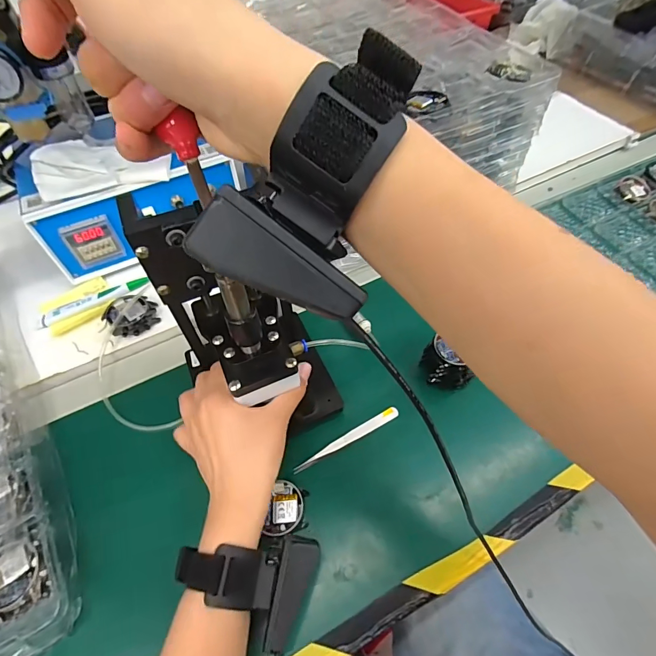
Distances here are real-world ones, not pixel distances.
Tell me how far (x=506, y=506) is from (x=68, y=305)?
20.05 inches

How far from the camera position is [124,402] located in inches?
16.19

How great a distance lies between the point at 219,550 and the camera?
26.3 cm

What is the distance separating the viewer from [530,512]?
33.5 cm

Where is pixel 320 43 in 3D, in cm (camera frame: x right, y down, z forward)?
(-1.0, -36.3, 50.6)

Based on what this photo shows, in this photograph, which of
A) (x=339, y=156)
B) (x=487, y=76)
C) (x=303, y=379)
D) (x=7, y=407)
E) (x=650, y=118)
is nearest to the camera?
(x=339, y=156)

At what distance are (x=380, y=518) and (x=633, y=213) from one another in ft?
1.799

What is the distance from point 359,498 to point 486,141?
0.399 m

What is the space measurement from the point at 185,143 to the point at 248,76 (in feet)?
0.177

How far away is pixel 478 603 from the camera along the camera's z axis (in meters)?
0.456

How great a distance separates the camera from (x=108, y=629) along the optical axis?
0.322 meters

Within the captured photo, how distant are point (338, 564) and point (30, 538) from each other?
0.806ft

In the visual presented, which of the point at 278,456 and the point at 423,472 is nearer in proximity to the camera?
the point at 278,456

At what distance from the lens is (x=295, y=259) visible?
0.154 meters

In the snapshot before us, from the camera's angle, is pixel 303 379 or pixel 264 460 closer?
pixel 264 460

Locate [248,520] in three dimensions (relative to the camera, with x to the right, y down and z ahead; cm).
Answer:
(-5.6, 13.5, 27.8)

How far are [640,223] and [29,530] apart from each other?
77.2cm

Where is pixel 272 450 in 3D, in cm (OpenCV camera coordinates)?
(-4.3, 9.4, 30.5)

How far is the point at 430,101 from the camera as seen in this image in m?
0.419

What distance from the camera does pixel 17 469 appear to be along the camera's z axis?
13.57 inches

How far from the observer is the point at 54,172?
1.328ft

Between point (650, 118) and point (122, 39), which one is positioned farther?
point (650, 118)

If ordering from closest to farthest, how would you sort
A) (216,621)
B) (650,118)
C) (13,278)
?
(216,621)
(13,278)
(650,118)
